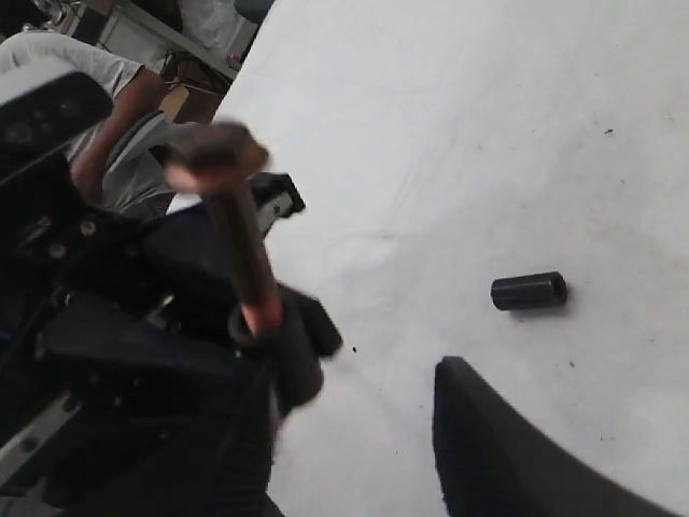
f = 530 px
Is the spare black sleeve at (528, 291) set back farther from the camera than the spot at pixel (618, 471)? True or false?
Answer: true
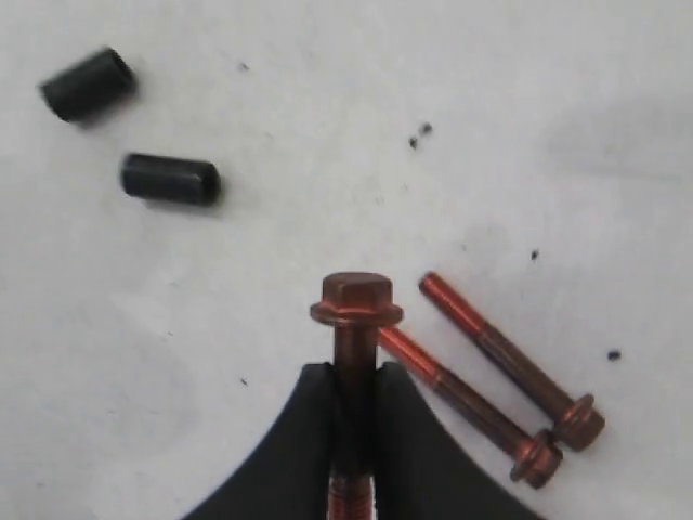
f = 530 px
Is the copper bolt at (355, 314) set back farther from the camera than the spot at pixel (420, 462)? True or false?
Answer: true
